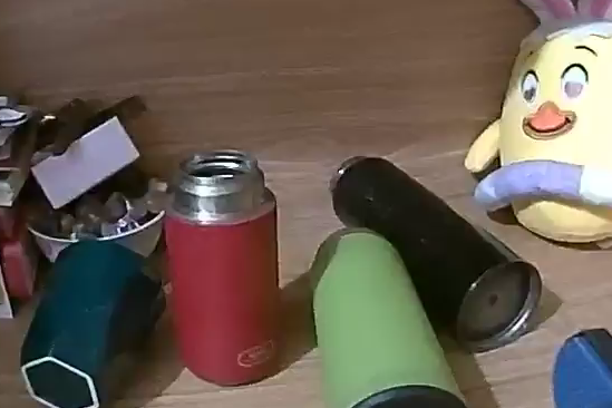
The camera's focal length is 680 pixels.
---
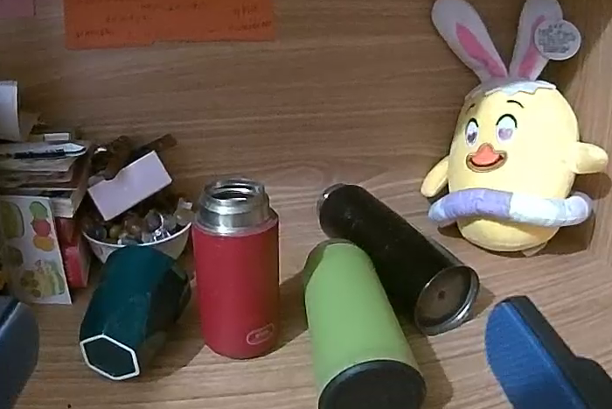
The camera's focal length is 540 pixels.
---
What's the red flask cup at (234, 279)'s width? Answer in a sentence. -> The red flask cup at (234, 279) is approximately 58 millimetres in width.
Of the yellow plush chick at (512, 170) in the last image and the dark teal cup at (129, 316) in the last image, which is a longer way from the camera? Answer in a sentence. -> Of the yellow plush chick at (512, 170) in the last image and the dark teal cup at (129, 316) in the last image, the one farther from the camera is the yellow plush chick.
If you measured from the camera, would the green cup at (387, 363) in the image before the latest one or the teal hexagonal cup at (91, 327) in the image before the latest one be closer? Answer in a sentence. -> Of the green cup at (387, 363) in the image before the latest one and the teal hexagonal cup at (91, 327) in the image before the latest one, the camera is closer to the green cup.
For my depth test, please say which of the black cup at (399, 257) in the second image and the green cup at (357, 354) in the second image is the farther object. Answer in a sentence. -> Of the two, the black cup at (399, 257) in the second image and the green cup at (357, 354) in the second image, the farther is the black cup.
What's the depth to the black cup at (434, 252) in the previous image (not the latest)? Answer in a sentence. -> Looking through the camera, the black cup at (434, 252) in the previous image (not the latest) is about 412 millimetres away.
